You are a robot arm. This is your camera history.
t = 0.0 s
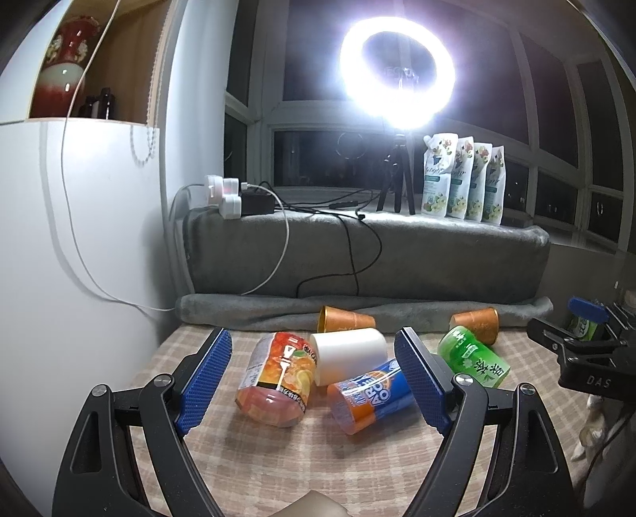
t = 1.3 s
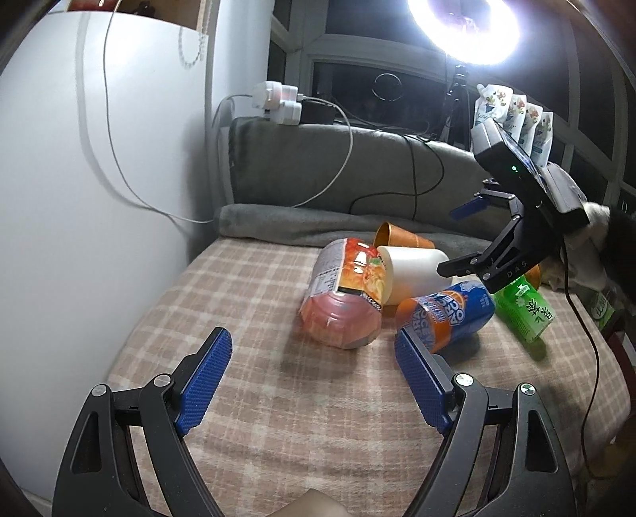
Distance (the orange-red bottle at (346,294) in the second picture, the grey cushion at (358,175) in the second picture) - 25.2 cm
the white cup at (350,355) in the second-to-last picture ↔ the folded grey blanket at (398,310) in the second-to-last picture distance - 16.2 cm
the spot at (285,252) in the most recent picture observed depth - 37.7 cm
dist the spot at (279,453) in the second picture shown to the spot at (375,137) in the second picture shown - 41.1 cm
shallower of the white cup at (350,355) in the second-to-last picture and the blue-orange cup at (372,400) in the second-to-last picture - the blue-orange cup
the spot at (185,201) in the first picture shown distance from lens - 47.7 cm
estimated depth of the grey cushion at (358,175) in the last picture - 37.5 cm
